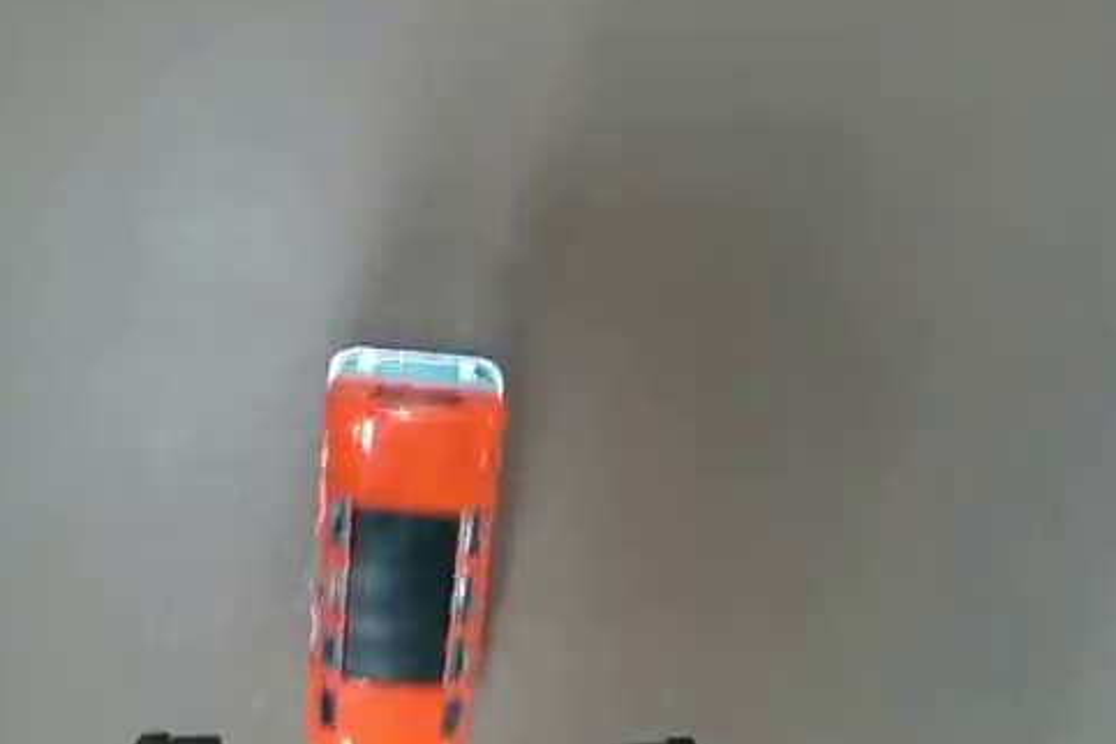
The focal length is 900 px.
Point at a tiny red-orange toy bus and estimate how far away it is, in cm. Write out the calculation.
Location: (414, 419)
Edges: (317, 558), (489, 573)
Span in pixels = √((489 − 317)² + (573 − 558)²) = 173 px
Physical span ≈ 4.8 cm
Depth = focal length × physical span / span in pixels = 900 × 4.8 / 173 = 25.0 cm
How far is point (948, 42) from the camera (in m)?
0.256
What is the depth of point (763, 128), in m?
0.260
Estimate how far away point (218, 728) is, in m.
0.303
